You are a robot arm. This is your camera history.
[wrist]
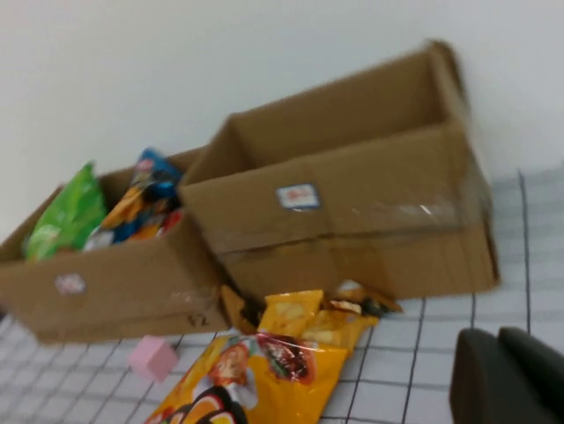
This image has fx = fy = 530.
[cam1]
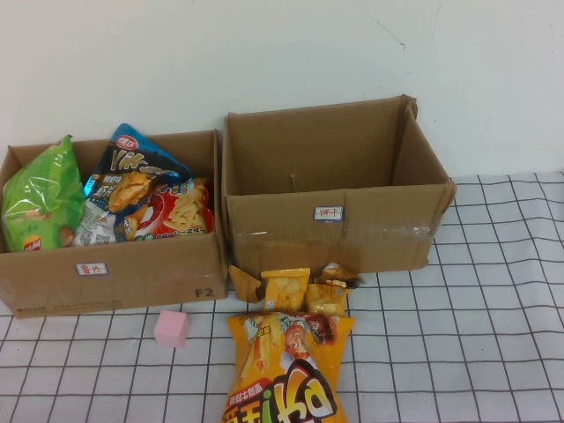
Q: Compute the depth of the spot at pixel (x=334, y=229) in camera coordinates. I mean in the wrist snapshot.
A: 47.4 cm
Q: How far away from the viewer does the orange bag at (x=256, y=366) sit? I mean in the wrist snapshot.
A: 45.5 cm
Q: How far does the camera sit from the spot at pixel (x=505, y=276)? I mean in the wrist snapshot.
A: 47.6 cm
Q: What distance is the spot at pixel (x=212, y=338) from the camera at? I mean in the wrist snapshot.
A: 59.9 cm
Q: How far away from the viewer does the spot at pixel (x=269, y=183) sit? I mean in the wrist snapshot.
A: 46.8 cm
